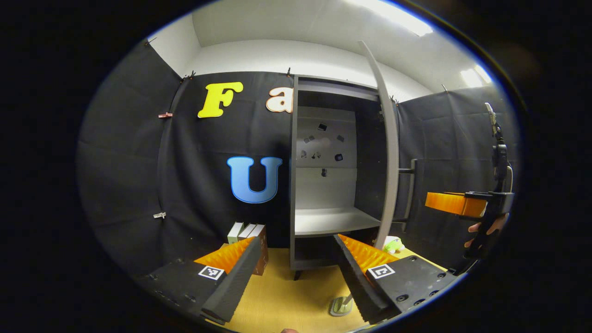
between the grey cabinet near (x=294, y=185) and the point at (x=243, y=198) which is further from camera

The point at (x=243, y=198)

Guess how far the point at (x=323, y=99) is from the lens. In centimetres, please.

59.5 cm

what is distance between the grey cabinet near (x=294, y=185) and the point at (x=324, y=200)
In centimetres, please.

40.2 cm

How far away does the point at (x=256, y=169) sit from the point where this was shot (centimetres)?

83.3 cm

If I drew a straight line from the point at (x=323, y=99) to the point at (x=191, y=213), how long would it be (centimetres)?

103.3 cm

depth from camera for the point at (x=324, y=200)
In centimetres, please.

77.3 cm

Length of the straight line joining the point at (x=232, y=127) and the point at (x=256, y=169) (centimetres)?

32.9 cm

